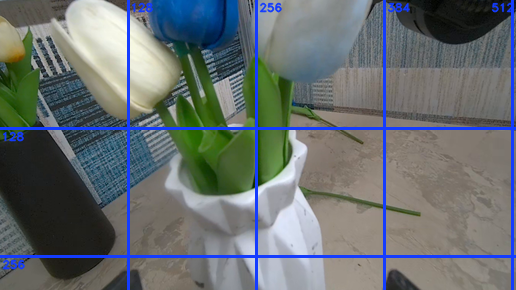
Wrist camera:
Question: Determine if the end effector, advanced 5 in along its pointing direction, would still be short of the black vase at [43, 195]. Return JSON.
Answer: {"result": true}

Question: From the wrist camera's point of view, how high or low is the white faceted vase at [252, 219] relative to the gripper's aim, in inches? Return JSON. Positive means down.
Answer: {"down_in": -0.4}

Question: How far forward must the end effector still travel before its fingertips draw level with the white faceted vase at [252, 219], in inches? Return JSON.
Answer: {"result_in": 0.8}

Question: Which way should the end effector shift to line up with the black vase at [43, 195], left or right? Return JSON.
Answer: {"result": "left"}

